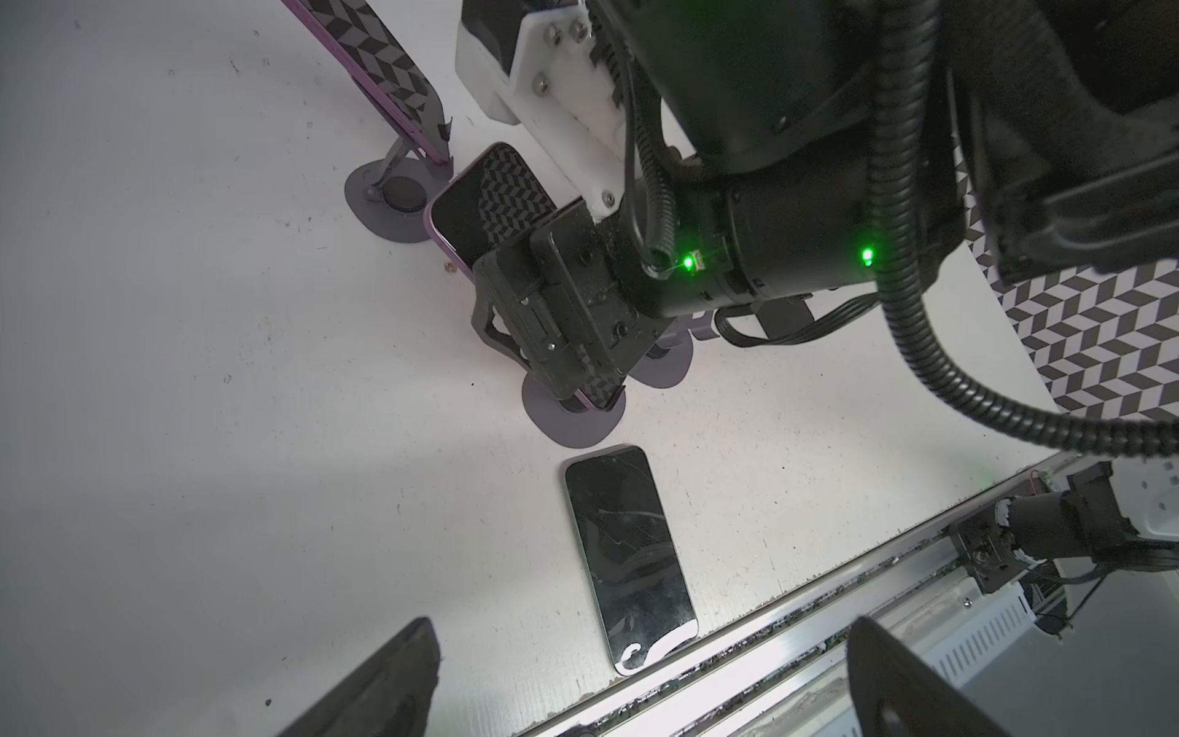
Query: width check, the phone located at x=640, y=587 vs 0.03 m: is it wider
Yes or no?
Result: Yes
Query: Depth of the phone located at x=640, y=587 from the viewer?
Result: About 0.312 m
